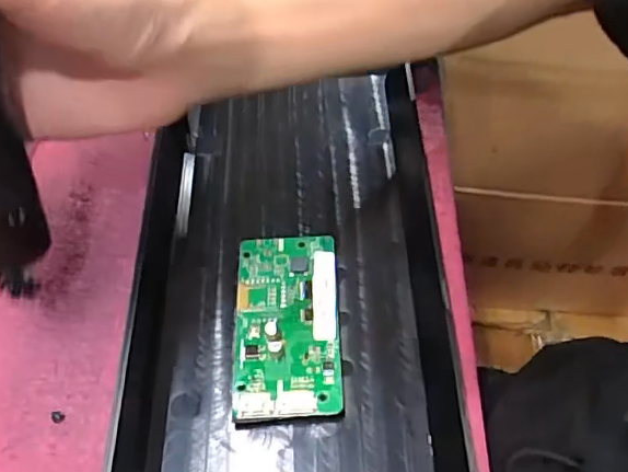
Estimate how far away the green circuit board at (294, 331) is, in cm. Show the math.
Opposite edges: (277, 237), (288, 422)
Real size ≈ 8.8 cm
Apparent size = √((288 - 277)² + (422 - 237)²) = 185 px
Focal length ≈ 630 px
Distance = focal length × real size / apparent size = 630 × 8.8 / 185 = 30.0 cm
